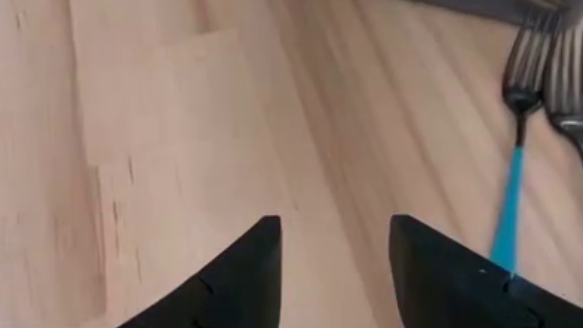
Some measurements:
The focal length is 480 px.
Measured from the camera, pixel (66, 226) is 22.9 centimetres away.
The z-distance from the camera to pixel (316, 48) is 26.8 centimetres.
Pixel (109, 46) has a depth from the camera of 27.4 centimetres.
